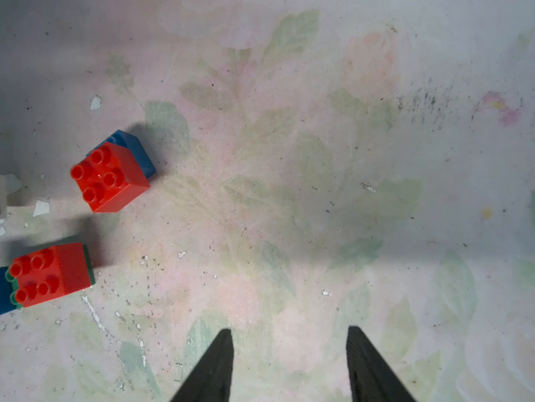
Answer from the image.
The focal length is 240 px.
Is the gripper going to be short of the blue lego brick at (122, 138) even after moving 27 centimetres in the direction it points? No.
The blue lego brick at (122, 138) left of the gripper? Yes.
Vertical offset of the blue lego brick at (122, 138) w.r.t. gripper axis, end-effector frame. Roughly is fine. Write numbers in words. Five centimetres up.
